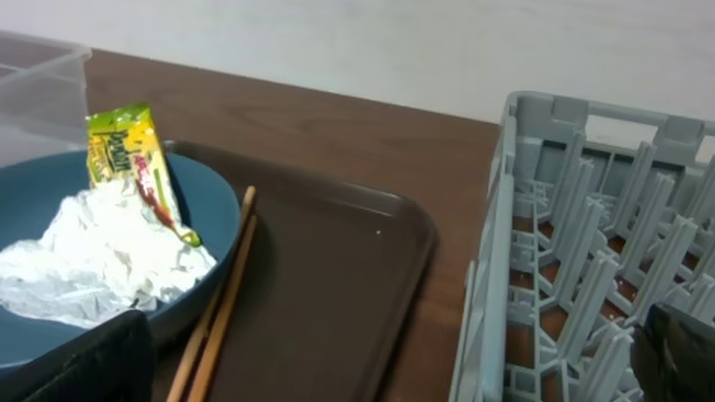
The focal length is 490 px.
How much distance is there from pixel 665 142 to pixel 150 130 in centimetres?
41.8

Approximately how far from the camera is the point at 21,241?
1.108ft

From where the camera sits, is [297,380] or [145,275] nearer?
[297,380]

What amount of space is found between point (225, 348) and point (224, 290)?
45 mm

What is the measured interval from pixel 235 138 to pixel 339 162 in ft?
0.379

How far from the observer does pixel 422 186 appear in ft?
1.515

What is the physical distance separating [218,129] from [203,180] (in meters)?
0.184

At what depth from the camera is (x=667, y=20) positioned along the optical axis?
473 millimetres

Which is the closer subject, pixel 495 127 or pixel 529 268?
pixel 529 268

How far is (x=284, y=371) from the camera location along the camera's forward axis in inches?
11.13

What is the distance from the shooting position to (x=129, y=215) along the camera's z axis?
1.116 feet

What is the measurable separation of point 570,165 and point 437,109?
0.219 metres

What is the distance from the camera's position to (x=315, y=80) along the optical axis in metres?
0.637

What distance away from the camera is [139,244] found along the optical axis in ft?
1.075

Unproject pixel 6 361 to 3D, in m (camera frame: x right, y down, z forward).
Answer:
(-0.187, 0.085, 0.277)

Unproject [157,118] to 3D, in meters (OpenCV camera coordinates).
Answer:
(-0.218, -0.091, 0.546)

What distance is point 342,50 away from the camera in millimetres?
603

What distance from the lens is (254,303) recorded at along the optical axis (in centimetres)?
32.4

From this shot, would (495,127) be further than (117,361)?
Yes

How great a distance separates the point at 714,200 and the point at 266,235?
36.6 cm

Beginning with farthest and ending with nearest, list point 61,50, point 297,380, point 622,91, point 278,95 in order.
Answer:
point 278,95, point 622,91, point 61,50, point 297,380

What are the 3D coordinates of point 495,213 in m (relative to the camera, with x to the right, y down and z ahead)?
(0.075, 0.007, 0.265)

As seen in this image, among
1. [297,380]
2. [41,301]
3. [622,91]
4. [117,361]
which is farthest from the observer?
[622,91]
